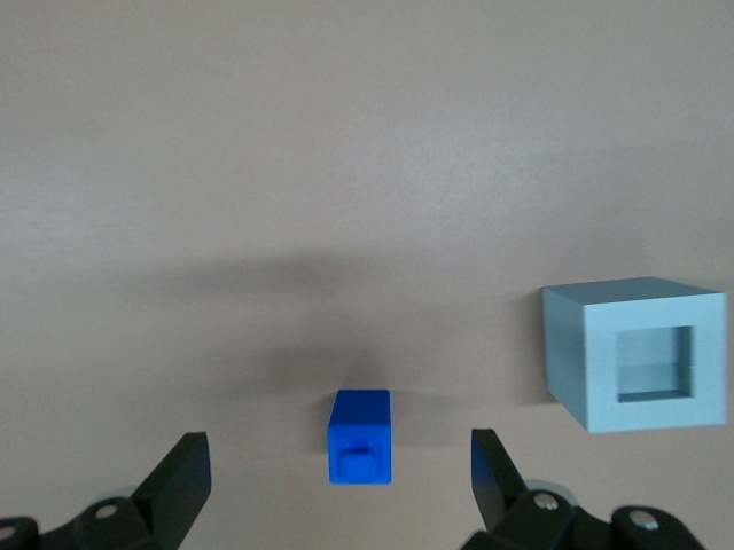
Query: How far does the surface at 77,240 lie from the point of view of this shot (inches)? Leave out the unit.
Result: 14.4
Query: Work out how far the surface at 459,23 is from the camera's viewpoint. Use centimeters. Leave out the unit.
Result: 34.0
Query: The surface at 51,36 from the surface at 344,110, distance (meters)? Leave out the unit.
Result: 0.241
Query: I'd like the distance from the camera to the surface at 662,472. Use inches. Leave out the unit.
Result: 14.8
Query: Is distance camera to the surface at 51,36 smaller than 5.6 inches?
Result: no
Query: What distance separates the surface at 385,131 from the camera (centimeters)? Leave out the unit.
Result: 35.0
